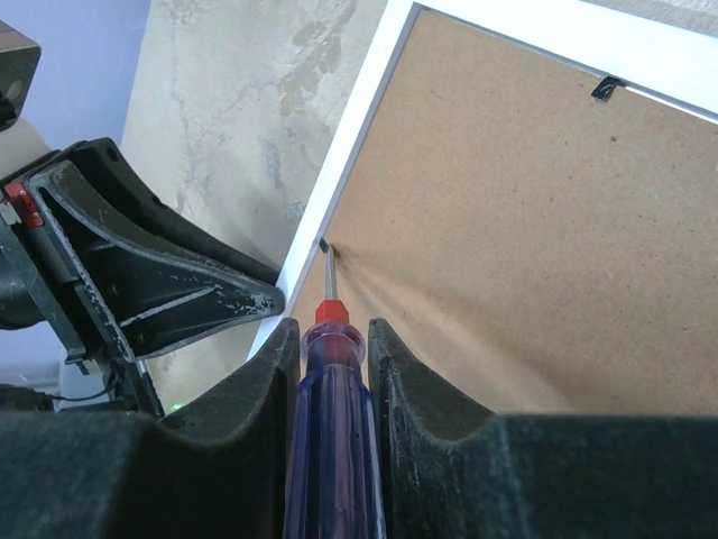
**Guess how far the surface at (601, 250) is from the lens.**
~145 mm

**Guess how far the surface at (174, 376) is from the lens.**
~404 mm

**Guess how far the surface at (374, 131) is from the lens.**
~224 mm

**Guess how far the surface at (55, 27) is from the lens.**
~445 mm

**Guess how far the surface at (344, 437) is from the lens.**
~114 mm

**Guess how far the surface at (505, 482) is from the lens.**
~38 mm

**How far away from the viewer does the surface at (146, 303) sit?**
~237 mm

